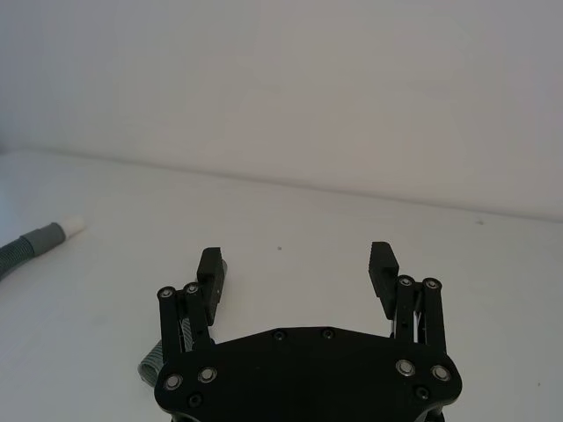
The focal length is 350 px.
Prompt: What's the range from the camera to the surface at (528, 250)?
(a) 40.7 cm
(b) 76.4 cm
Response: (a)

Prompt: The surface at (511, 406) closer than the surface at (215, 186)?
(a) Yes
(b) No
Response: (a)

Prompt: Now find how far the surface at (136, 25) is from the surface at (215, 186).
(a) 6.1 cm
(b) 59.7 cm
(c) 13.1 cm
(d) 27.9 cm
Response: (d)

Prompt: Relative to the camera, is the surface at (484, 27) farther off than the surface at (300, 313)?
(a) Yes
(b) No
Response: (a)

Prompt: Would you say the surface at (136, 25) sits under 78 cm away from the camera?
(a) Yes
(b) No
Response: (a)

